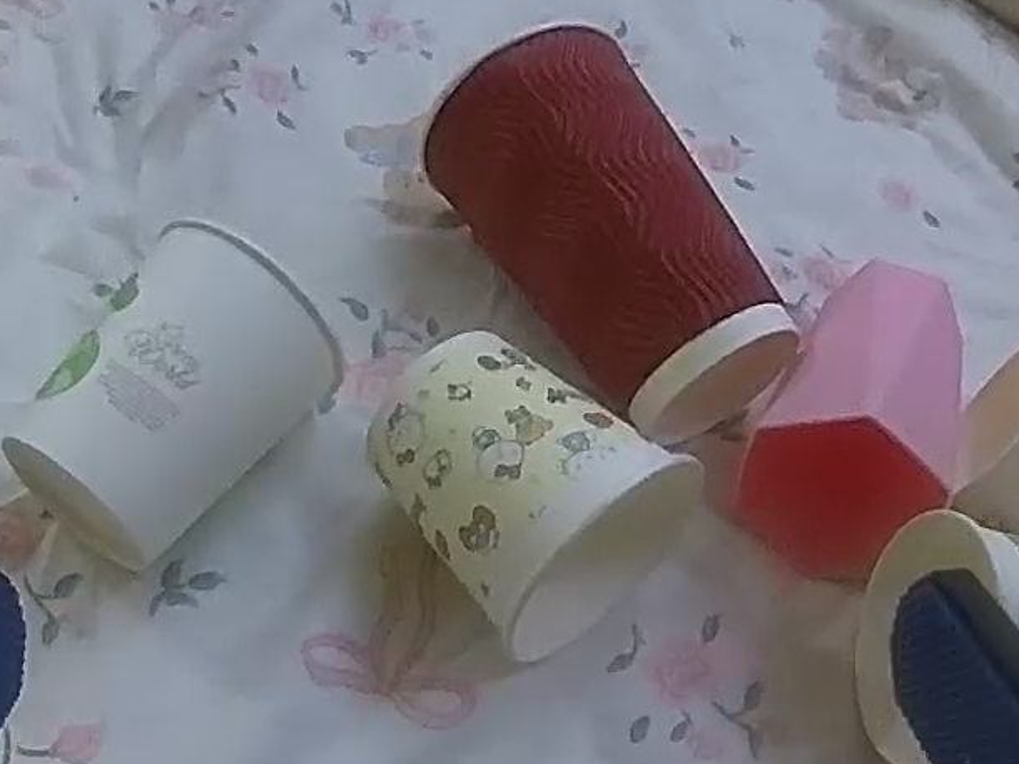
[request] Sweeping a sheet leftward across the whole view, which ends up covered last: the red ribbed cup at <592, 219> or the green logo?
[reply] The green logo
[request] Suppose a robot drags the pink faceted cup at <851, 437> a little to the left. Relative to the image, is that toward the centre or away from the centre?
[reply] Toward the centre
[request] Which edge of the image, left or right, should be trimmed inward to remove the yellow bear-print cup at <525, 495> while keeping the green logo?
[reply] Right
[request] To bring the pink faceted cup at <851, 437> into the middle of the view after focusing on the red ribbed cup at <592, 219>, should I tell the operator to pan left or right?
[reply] Right
